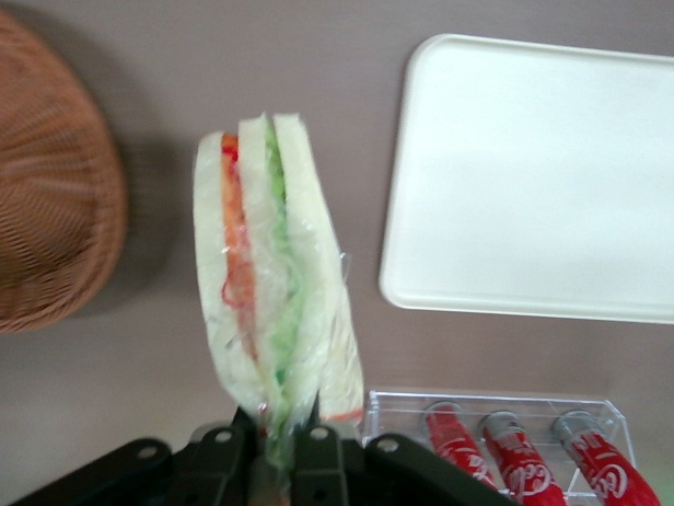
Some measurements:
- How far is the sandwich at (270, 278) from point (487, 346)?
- About 42.8cm
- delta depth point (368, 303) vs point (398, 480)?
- About 36.8cm
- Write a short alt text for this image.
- A robot gripper holds a wrapped sandwich above a table with a tray, a basket and red cans.
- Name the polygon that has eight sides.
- An octagon
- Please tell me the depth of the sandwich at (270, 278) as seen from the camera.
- About 12.6cm
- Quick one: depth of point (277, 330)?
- About 12.4cm
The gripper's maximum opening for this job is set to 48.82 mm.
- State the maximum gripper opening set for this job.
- 48.82 mm
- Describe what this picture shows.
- A black gripper is holding a triangular sandwich in clear wrap over a grey surface, with a woven basket on the left, a white tray on the right and red cans in a clear container below it.
